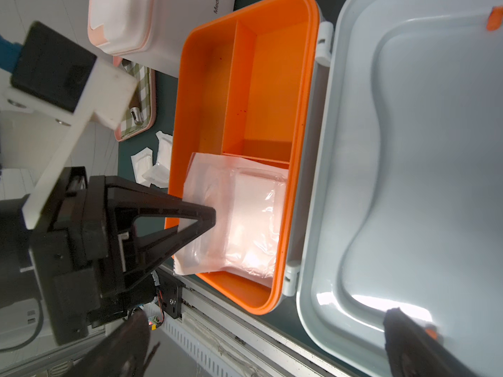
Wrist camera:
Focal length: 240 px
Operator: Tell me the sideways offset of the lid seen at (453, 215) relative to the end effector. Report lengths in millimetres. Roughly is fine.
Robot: right: 112 mm
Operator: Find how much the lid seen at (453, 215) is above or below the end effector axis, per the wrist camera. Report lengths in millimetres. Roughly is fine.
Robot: up: 13 mm
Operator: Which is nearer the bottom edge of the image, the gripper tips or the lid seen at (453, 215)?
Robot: the gripper tips
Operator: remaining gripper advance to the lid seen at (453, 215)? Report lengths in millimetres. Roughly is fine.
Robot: 58 mm
